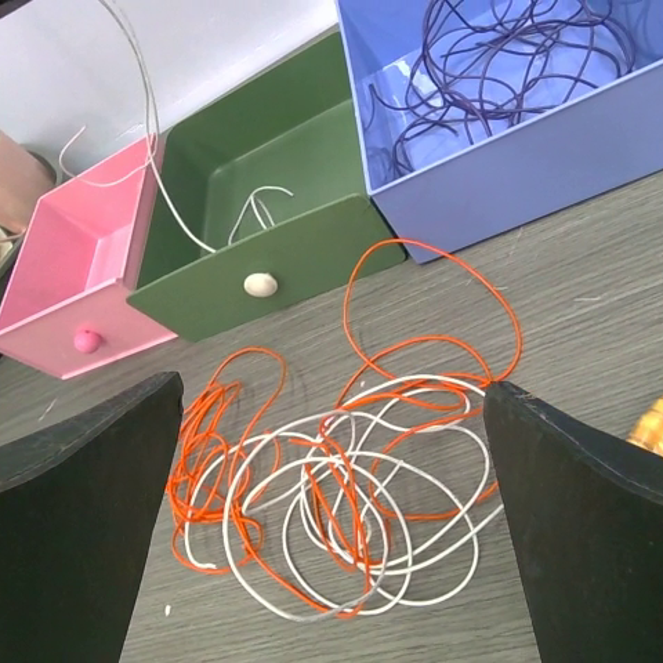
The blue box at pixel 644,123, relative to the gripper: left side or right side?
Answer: From what I can see, right.
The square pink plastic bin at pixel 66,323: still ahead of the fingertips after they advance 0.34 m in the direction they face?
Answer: No.
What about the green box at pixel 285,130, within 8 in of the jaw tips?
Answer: No.
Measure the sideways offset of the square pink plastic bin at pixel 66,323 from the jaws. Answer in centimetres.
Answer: 20.4 cm left, more or less.
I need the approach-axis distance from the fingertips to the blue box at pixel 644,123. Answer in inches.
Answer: That'd be 6.4 in.
